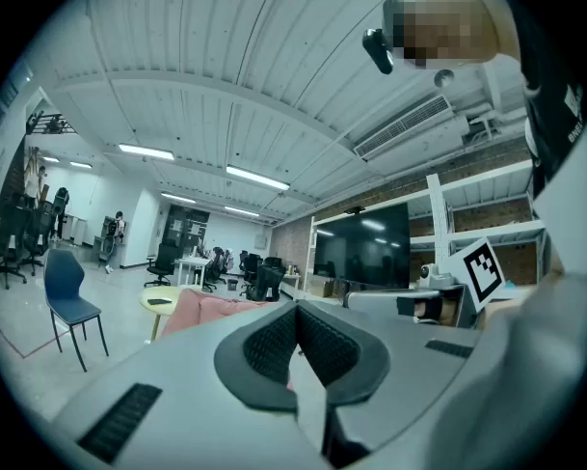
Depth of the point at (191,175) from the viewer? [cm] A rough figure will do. 316 cm
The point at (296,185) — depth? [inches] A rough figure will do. 130 in
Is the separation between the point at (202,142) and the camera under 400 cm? yes
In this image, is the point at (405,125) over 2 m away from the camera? no
